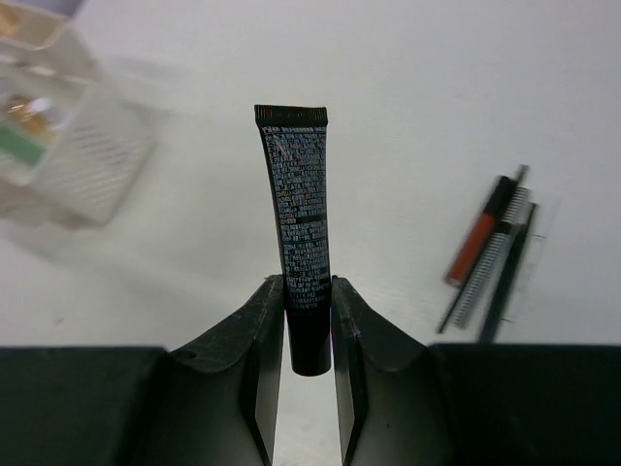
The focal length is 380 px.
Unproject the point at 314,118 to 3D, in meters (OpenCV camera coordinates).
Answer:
(0.003, -0.039, 0.134)

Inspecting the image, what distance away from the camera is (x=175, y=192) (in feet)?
1.38

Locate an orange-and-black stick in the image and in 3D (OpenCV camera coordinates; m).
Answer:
(473,243), at (0.134, 0.009, 0.308)

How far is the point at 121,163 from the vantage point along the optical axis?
42.4 cm

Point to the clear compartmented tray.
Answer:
[78,165]

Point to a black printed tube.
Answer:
[299,204]

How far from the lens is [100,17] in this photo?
1.926 ft

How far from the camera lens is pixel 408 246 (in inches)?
12.98

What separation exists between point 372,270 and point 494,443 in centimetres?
30.5

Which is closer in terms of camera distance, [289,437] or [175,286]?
[289,437]

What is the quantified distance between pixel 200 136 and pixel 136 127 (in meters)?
0.07

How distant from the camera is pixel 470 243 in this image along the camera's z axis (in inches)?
12.12

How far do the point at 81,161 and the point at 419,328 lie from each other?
0.36 m

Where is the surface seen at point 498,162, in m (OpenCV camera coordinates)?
(0.168, -0.061, 0.334)

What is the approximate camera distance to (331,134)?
0.39 meters

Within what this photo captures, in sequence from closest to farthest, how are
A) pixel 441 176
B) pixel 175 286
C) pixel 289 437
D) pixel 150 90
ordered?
pixel 289 437
pixel 441 176
pixel 175 286
pixel 150 90

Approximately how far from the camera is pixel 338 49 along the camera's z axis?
1.417 ft

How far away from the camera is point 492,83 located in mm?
364

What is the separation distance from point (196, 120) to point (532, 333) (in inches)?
15.76

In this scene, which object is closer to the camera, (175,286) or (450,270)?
(450,270)
